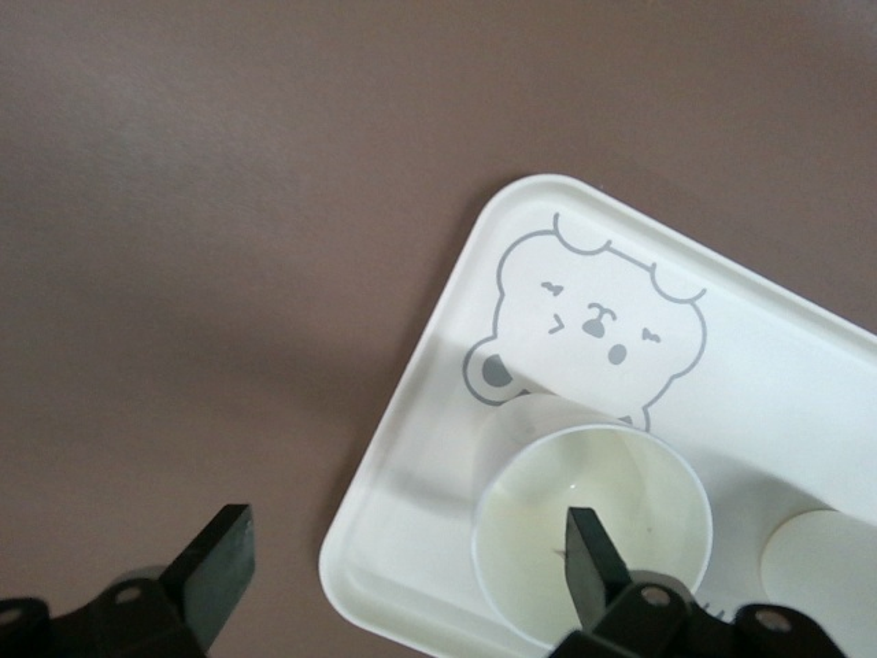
In the photo, the cup seen at [555, 455] is found to the right of the gripper.
The tray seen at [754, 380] sits 7.1 inches from the gripper's fingertips.
The photo places the cup seen at [555, 455] at a depth of 9.6 inches.
